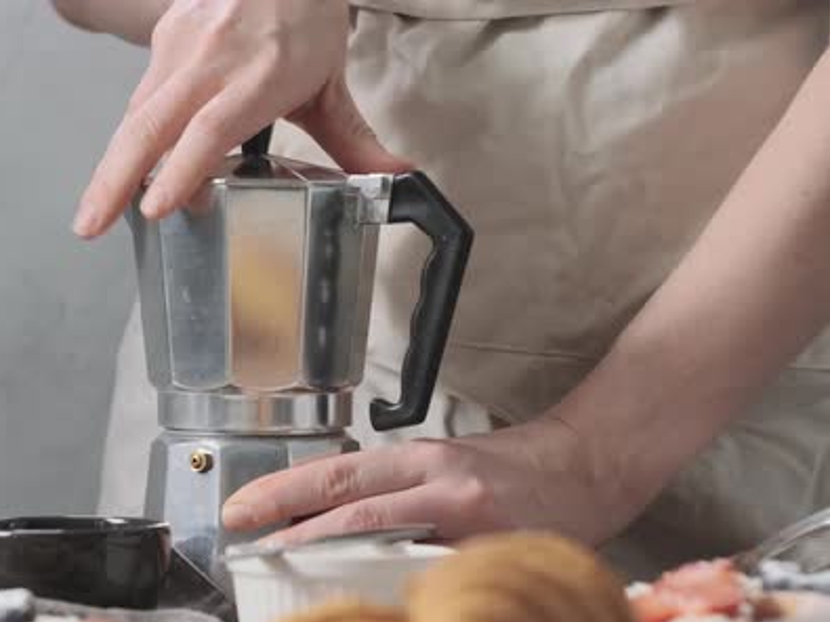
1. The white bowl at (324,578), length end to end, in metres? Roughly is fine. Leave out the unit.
0.08
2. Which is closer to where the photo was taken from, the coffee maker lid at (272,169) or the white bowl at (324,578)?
white bowl
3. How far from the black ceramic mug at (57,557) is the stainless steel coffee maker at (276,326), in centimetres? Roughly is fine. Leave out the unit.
18
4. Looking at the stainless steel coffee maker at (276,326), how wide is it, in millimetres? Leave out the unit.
152
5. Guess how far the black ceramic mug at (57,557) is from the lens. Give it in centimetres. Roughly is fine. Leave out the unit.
121
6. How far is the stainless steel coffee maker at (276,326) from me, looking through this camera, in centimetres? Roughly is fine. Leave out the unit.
133
